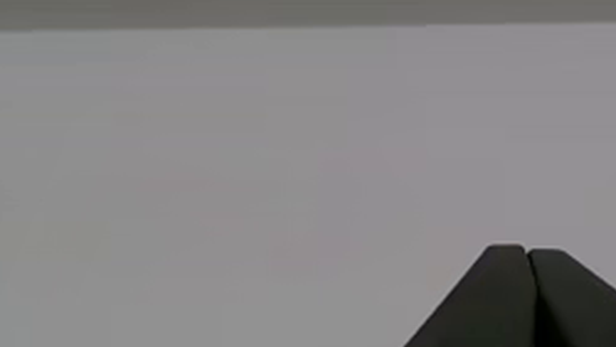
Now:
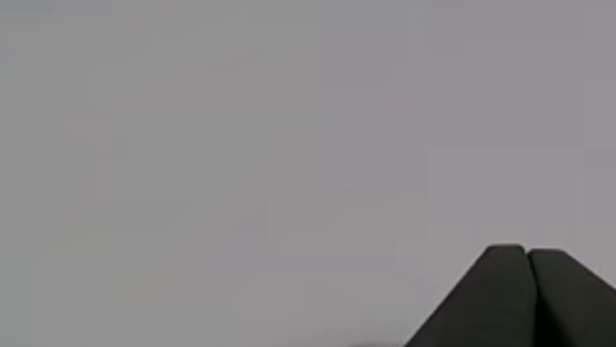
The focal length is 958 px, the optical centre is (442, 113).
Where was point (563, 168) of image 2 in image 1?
[561, 211]
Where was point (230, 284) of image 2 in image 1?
[228, 326]
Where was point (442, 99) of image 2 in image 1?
[440, 143]
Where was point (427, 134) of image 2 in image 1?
[425, 177]
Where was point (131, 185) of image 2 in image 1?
[130, 228]
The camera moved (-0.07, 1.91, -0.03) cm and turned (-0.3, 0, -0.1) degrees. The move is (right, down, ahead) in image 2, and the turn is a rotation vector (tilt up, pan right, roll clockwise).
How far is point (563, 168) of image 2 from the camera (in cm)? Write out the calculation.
Same point in image 1: (561, 211)
Lens distortion: small
With the camera's turn undone = (561, 211) rotated by (0.3, 0, 0.1) degrees = (561, 206)
Disparity in y = 206 − 168 = 38 px
Pixels from centre = 206 − 113 = 93 px
Depth = (focal length × move down − pixels from centre × move ahead) ÷ disparity = (958 × 1.91 − 93 × (-0.03)) ÷ 38 = (1829.78 − (-2.79)) ÷ 38 = 1832.57 ÷ 38 = 48.2 cm
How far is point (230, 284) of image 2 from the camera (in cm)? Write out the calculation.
Same point in image 1: (228, 326)
Lens distortion: small
With the camera's turn undone = (228, 326) rotated by (0.3, 0, 0.1) degrees = (228, 320)
Disparity in y = 320 − 284 = 36 px
Pixels from centre = 320 − 113 = 207 px
Depth = (focal length × move down − pixels from centre × move ahead) ÷ disparity = (958 × 1.91 − 207 × (-0.03)) ÷ 36 = (1829.78 − (-6.21)) ÷ 36 = 1835.99 ÷ 36 = 51.0 cm
